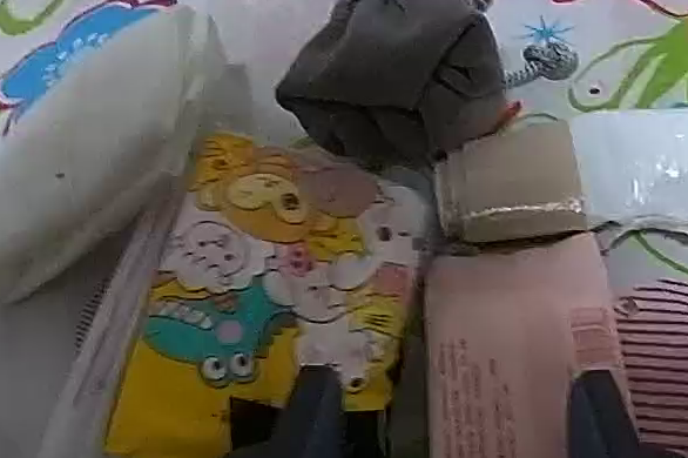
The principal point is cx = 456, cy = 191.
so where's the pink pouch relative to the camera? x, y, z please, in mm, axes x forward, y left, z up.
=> (129, -12, -44)
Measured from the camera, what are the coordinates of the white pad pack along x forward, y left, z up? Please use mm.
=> (162, 91, 10)
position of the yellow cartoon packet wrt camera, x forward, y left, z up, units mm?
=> (128, 37, -16)
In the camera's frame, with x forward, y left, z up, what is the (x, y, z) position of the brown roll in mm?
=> (161, -15, 4)
